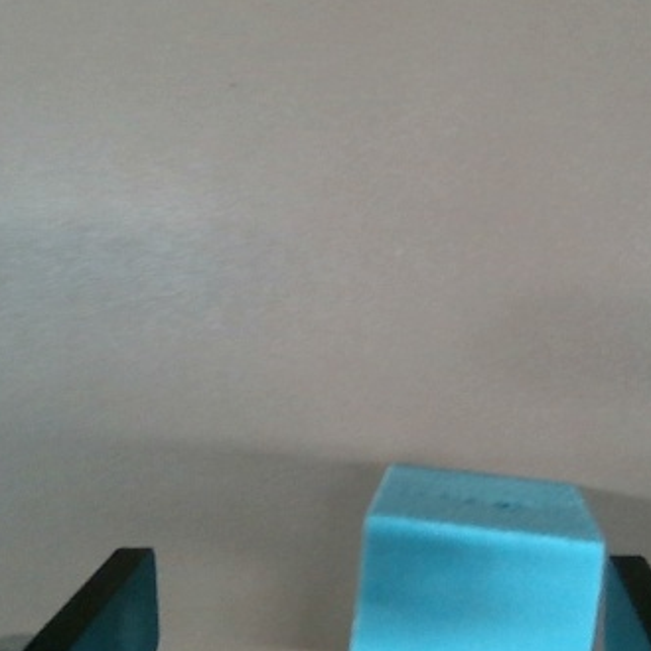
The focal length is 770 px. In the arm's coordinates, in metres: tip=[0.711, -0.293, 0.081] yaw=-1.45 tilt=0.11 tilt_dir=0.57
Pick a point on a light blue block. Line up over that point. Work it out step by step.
Light blue block: at (484, 567)
Going straight down, the gripper lands at: (394, 554)
Error right in the image ≈ 0.023 m
Error up in the image ≈ -0.004 m
Image right, in the arm's axes = (cos(yaw), sin(yaw)) = (cos(-1.45), sin(-1.45)) = (0.121, -0.993)
Image up, in the arm's axes = (-sin(yaw), cos(yaw)) = (0.993, 0.121)
Move = error right × image right + error up × image up = 0.023 × (0.121, -0.993) + (-0.004) × (0.993, 0.121) = (-0.001, -0.023) m
New position = tip + move = (0.711, -0.293) + (-0.001, -0.023) = (0.710, -0.316) m
Length of the move = √((-0.001)² + (-0.023)²) = 0.023 m
Lined up before the move (within 0.02 m)? 0.023 ≥ 0.02, so no
